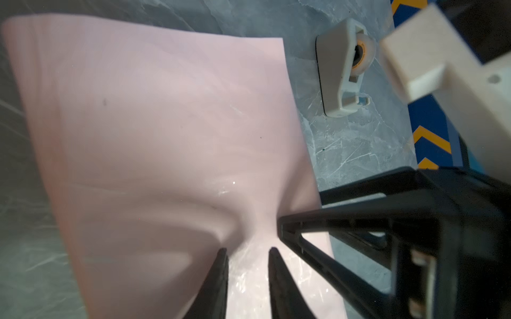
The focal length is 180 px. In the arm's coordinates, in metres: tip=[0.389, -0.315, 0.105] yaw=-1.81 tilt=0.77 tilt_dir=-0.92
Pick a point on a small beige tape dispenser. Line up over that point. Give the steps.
Small beige tape dispenser: pixel (339, 71)
Going straight down, the gripper lands at: (237, 252)
Offset right in the picture ≈ 0.180 m
Offset up in the picture ≈ 0.177 m
Picture right, in the arm's axes = (cos(yaw), sin(yaw)) = (cos(-1.81), sin(-1.81)) = (-0.237, -0.972)
Picture up, in the arm's axes = (-sin(yaw), cos(yaw)) = (0.972, -0.237)
Move = offset right * picture right + offset up * picture up = 0.180 * (-0.237, -0.972) + 0.177 * (0.972, -0.237) = (0.129, -0.217) m
Target = tip + move = (0.389, -0.315) + (0.129, -0.217) = (0.518, -0.532) m
Length of the move = sqrt(0.129^2 + (-0.217)^2) = 0.252 m
Already lined up (within 0.02 m)? 0.252 >= 0.02, so no
